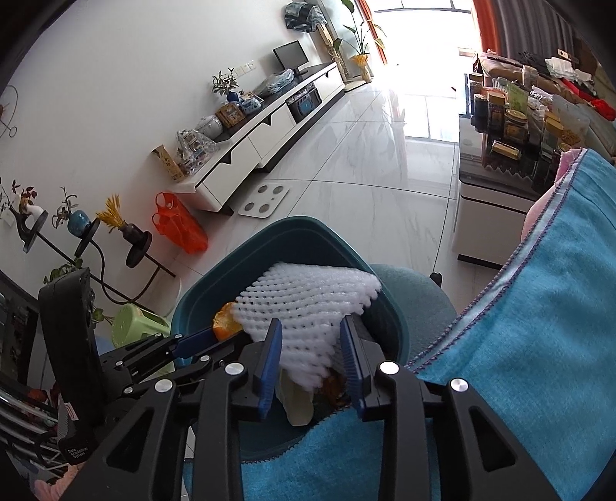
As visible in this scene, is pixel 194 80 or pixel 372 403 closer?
pixel 372 403

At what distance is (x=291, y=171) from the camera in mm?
1618

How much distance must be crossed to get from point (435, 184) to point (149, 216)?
1.858 m

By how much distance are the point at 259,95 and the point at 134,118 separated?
1.130 meters

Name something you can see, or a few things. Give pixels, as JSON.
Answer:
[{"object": "blue towel", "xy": [539, 308]}]

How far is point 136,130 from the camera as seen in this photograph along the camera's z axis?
1093 millimetres

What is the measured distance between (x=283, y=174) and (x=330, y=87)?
1.342 metres

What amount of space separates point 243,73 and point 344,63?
4.609 feet

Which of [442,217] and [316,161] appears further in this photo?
[316,161]

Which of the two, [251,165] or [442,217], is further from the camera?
[251,165]

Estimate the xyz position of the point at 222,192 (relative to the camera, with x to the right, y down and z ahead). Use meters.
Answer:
(-0.606, -0.505, 1.484)

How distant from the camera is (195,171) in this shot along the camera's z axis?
139.0 cm

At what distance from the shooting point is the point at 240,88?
1.601 m

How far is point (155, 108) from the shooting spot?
1.132m

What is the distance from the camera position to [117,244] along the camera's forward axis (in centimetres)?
119.8

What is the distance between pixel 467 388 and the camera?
6.1cm

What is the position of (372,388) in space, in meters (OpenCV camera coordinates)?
(0.021, 0.042, 0.072)

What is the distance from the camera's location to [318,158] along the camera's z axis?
1597mm
